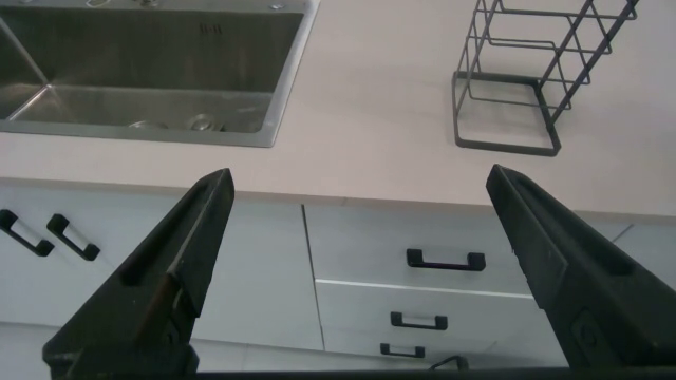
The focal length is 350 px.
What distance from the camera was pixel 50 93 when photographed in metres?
0.763

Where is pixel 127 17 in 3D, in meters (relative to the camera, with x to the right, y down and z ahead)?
(-0.401, -0.343, 0.649)

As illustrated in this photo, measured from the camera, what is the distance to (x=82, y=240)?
49.0 centimetres

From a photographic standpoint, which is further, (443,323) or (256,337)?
(256,337)

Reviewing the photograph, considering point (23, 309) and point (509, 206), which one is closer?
point (509, 206)

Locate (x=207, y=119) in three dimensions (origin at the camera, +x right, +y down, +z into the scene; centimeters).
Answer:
(-26.3, -15.5, 69.6)

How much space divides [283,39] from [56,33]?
0.472 meters

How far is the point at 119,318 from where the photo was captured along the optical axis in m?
0.069

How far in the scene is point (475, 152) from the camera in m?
0.398

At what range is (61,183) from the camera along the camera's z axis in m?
0.370

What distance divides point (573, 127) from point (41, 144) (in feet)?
2.112

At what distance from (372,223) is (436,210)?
7.5cm

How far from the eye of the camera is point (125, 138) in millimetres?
406

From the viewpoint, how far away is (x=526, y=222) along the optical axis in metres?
0.103

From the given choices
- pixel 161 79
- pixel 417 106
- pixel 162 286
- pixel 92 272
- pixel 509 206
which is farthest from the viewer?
pixel 161 79

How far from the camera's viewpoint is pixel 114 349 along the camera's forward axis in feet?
0.208

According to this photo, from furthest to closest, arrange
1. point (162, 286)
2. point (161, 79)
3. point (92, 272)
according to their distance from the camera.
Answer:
point (161, 79), point (92, 272), point (162, 286)

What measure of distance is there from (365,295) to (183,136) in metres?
0.366

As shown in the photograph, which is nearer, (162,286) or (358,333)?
(162,286)

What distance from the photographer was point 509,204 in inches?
4.44

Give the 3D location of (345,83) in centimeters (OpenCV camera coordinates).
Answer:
(1.2, -15.3, 46.8)

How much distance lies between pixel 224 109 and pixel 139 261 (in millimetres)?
691

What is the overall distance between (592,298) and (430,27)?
1.851ft
